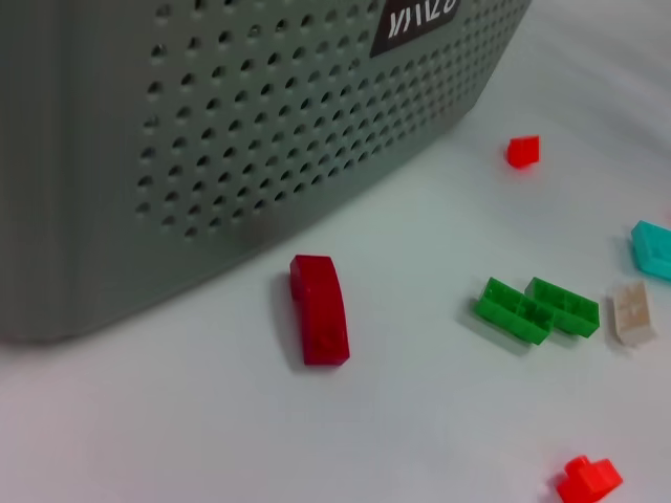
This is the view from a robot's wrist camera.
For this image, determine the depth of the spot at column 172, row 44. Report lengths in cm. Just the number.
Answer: 15.4
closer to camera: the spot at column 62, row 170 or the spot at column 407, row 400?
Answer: spot at column 62, row 170
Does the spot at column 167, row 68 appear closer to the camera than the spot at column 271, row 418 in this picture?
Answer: yes
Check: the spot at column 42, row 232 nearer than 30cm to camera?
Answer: yes
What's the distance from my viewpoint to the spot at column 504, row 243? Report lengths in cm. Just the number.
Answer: 32.8
